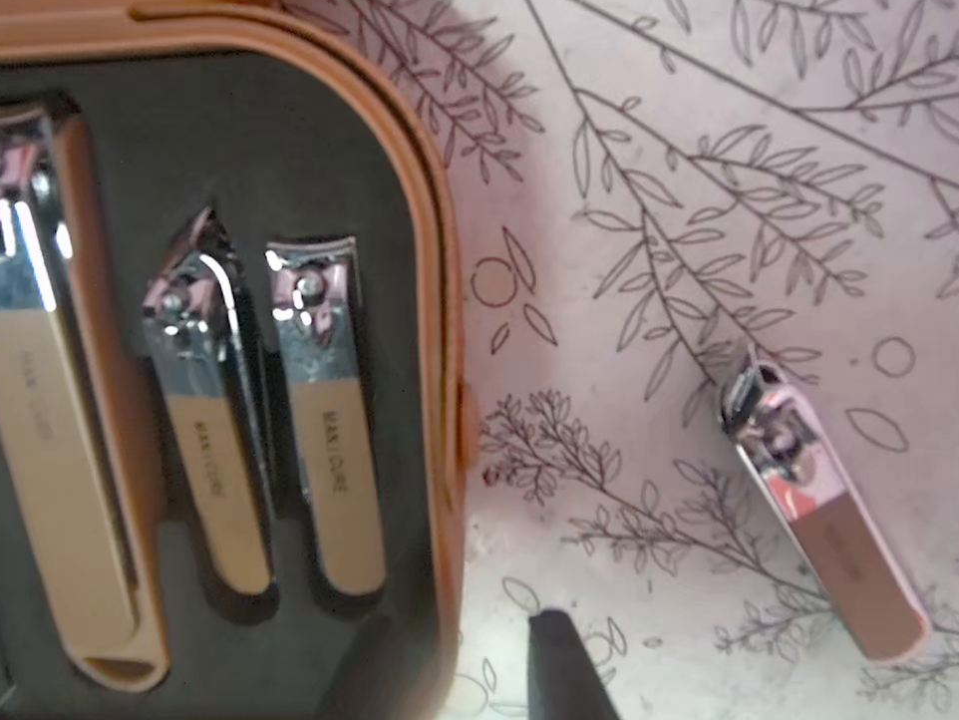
In the real world, how long is the small clipper near (x=774, y=428) in inches? Answer in a sentence. Answer: The longest visible dimension of the small clipper near (x=774, y=428) is 2.1 inches.
Width across the small clipper near (x=774, y=428), please. Give it in inches. Answer in a sentence. Answer: Side to side, the width of the small clipper near (x=774, y=428) is about 0.4 inches.
